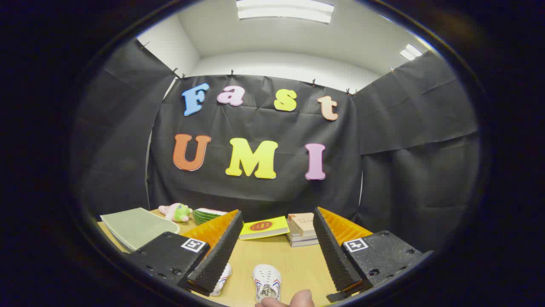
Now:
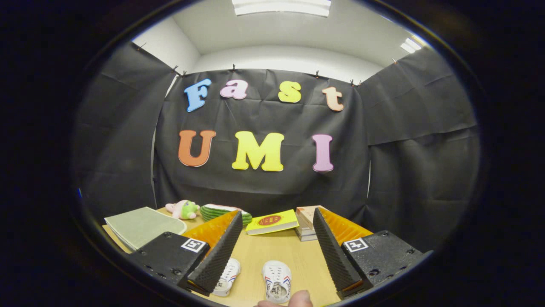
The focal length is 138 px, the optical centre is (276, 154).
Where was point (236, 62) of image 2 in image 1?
[234, 67]
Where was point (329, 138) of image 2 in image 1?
[322, 147]
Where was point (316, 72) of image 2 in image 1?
[313, 81]
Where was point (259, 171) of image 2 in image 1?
[252, 178]
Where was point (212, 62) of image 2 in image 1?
[211, 66]
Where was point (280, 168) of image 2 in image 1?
[273, 175]
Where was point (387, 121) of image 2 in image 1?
[381, 131]
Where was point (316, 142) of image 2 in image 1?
[309, 151]
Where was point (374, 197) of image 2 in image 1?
[365, 205]
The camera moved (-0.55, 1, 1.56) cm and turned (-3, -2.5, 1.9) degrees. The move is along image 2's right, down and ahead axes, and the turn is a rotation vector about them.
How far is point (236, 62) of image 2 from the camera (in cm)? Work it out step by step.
Same point in image 1: (234, 67)
Lens distortion: too large to triangulate
Depth by eye ≈ 100.3 cm
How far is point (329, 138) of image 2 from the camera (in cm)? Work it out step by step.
Same point in image 1: (322, 147)
Lens distortion: small
With the camera's turn undone = (322, 147) rotated by (3, 2.5, -1.9) degrees = (329, 138)
Parallax in x = 329 − 329 = 0 px, too small to triangulate
Depth by eye ≈ 90.0 cm
